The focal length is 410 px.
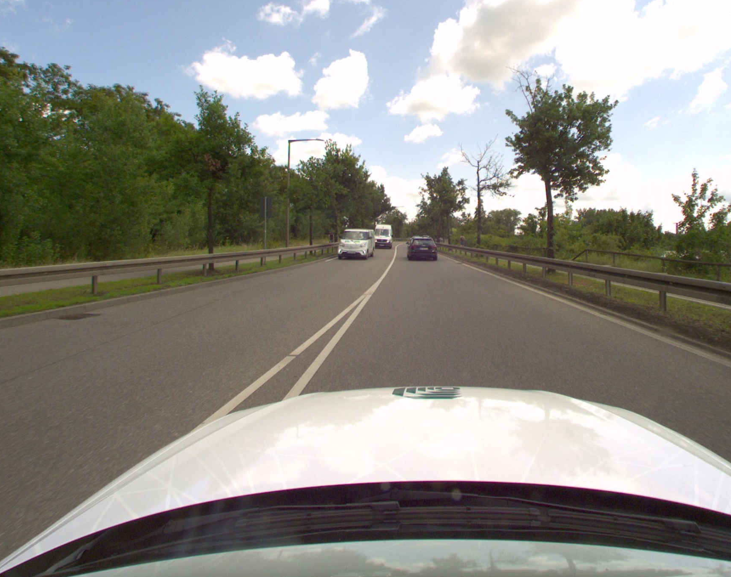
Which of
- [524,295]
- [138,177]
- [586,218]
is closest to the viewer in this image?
[524,295]

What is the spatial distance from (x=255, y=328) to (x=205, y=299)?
399 cm

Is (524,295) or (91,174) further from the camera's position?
(91,174)

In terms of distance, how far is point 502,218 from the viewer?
64253 millimetres

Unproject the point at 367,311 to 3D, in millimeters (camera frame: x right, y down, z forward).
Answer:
(114, 420, 8409)

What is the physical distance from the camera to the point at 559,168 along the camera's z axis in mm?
13545

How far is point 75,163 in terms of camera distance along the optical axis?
17931 mm

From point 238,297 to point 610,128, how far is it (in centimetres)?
1273

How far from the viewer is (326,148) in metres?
38.0

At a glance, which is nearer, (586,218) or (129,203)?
(129,203)

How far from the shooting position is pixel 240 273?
1530 cm

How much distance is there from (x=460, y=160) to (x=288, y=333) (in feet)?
71.8

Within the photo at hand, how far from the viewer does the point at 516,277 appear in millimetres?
13464

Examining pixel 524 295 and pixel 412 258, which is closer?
pixel 524 295

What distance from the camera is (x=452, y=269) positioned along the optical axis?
1809cm

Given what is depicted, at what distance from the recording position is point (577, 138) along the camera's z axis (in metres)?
12.3

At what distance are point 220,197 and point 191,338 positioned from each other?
2554 cm

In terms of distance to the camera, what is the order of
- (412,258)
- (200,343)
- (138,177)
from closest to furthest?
(200,343) < (138,177) < (412,258)

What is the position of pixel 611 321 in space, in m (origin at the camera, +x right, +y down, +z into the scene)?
(4.23, 0.58, 6.69)

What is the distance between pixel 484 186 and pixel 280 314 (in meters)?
20.7

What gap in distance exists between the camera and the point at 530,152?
1350 cm

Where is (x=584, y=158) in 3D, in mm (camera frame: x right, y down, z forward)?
(7757, -4463, 13148)

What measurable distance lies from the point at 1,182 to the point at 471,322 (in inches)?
629
